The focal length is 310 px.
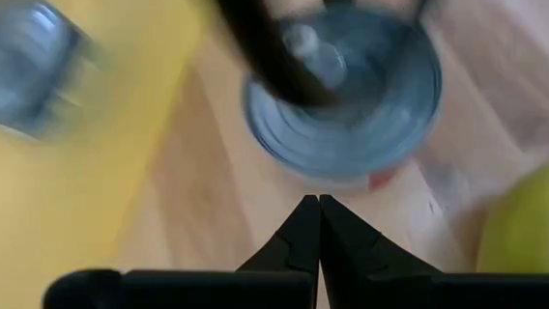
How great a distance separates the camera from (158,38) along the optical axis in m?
0.221

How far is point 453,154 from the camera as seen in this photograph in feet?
0.468

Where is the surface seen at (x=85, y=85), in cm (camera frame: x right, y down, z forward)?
(-13.3, -4.9, 22.6)

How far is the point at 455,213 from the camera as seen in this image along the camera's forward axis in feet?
0.442

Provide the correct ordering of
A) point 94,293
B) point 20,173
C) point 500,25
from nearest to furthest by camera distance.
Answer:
point 94,293 < point 500,25 < point 20,173

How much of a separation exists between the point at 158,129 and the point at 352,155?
0.412ft

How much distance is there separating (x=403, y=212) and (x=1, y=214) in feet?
0.804

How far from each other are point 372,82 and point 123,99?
16.2 centimetres

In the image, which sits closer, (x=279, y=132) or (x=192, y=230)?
(x=279, y=132)

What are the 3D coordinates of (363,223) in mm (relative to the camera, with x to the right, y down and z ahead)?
(23, 18, 80)

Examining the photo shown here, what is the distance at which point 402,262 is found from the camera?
6.0cm

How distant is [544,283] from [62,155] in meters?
0.246

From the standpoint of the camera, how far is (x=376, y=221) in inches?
5.65

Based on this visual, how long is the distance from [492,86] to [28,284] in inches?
10.76

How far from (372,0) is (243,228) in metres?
0.150

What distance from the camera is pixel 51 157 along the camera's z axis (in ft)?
0.698

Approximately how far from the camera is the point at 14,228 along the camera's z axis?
20.2 centimetres

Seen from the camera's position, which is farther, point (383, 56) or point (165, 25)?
point (165, 25)

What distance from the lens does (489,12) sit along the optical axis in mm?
160

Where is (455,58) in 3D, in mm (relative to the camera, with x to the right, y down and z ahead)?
(93, -50, 157)

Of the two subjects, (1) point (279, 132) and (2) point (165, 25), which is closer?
(1) point (279, 132)

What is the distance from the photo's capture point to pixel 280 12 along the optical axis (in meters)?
0.200

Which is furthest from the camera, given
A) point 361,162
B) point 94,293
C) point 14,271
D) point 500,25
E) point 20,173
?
point 20,173
